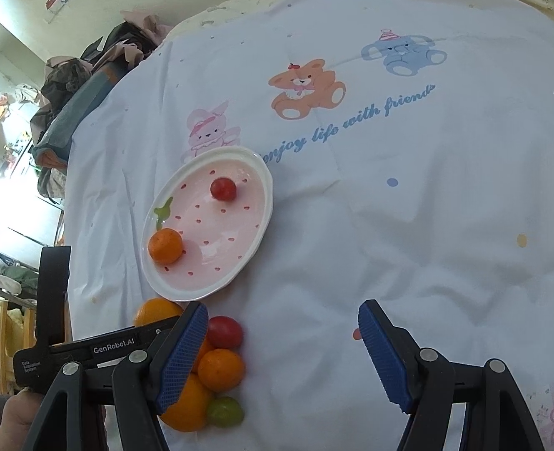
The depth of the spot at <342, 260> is 8.3 inches.
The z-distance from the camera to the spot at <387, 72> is 10.8 inches.
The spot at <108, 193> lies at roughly 17.0 inches from the camera.
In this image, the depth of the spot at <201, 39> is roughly 23.2 inches.
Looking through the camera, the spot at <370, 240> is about 8.1 inches away.
